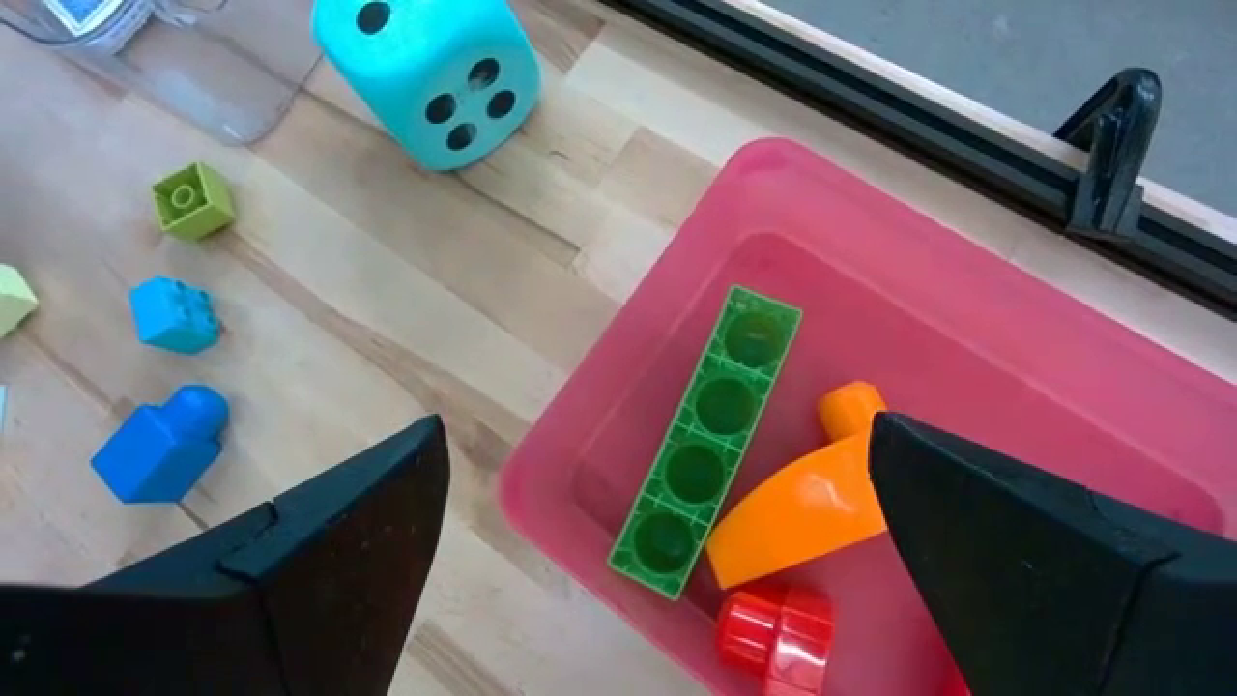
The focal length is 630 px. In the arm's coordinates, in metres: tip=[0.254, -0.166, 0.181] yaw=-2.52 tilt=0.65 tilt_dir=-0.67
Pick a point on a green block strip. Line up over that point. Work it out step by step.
Green block strip: at (704, 455)
Going straight down, the gripper lands at: (719, 486)
Offset right in the picture ≈ -0.005 m
Offset up in the picture ≈ 0.013 m
Picture right, in the arm's axes = (cos(yaw), sin(yaw)) = (cos(-2.52), sin(-2.52)) = (-0.813, -0.582)
Picture up, in the arm's axes = (-sin(yaw), cos(yaw)) = (0.582, -0.813)
Move = offset right · picture right + offset up · picture up = -0.005 · (-0.813, -0.582) + 0.013 · (0.582, -0.813) = (0.012, -0.008) m
Goal = tip + move = (0.254, -0.166) + (0.012, -0.008) = (0.266, -0.174) m
Distance to move = √(0.012² + (-0.008)²) = 0.014 m
Lined up to begin with (within 0.02 m)? 0.014 < 0.02, so yes
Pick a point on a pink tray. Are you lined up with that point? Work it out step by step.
Pink tray: at (640, 348)
Going straight down, the gripper lands at: (719, 486)
Offset right in the picture ≈ -0.037 m
Offset up in the picture ≈ 0.068 m
Picture right, in the arm's axes = (cos(yaw), sin(yaw)) = (cos(-2.52), sin(-2.52)) = (-0.813, -0.582)
Picture up, in the arm's axes = (-sin(yaw), cos(yaw)) = (0.582, -0.813)
Move = offset right · picture right + offset up · picture up = -0.037 · (-0.813, -0.582) + 0.068 · (0.582, -0.813) = (0.070, -0.034) m
Goal = tip + move = (0.254, -0.166) + (0.070, -0.034) = (0.324, -0.200) m
Distance to move = √(0.070² + (-0.034)²) = 0.078 m
Lined up (within 0.02 m)? 0.078 ≥ 0.02, so no
